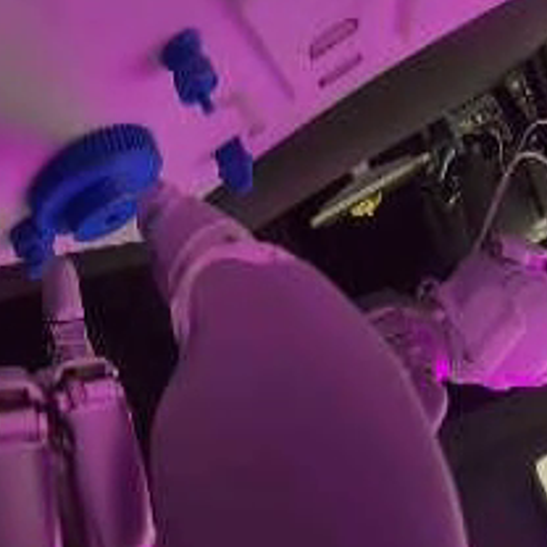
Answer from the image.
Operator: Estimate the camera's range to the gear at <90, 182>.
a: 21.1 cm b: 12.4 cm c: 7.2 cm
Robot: b
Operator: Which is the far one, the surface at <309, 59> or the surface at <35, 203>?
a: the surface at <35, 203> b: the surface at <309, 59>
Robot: b
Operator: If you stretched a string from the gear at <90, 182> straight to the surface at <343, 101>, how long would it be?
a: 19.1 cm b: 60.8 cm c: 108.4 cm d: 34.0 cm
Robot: a
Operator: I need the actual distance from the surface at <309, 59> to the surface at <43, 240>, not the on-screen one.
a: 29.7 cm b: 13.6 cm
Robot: b
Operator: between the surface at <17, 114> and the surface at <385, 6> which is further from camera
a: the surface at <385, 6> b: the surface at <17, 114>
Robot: a
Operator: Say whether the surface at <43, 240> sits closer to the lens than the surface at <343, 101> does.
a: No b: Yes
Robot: b
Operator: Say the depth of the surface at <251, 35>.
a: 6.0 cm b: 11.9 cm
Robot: b
